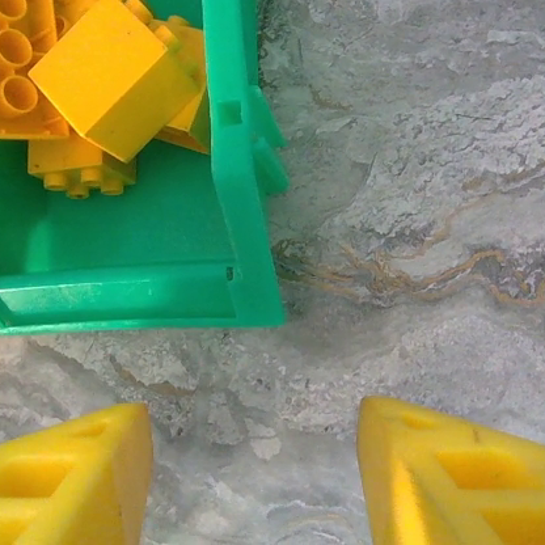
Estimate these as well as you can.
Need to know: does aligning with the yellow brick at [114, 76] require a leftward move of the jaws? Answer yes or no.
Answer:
yes
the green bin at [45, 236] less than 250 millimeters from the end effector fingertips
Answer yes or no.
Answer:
yes
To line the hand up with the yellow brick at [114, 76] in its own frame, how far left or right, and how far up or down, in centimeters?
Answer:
4.3 left, then 4.8 up
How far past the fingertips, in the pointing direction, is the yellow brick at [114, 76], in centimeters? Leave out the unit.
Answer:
9.5
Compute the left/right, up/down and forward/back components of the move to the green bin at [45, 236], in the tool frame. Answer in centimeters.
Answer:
9.1 left, then 2.6 down, then 13.4 forward
